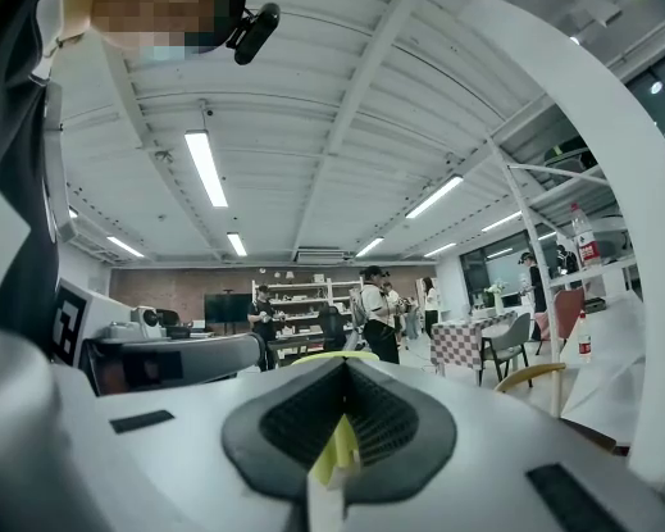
1. The surface at [197, 219] to the surface at [408, 183], how far in m? Round it.
3.7 metres
2. How much farther from the camera is the surface at [274, 157] than the surface at [483, 385] in m? Round it.
0.6 metres
3. Is the surface at [408, 183] farther from the camera than the surface at [315, 114]? Reply YES or NO.
YES
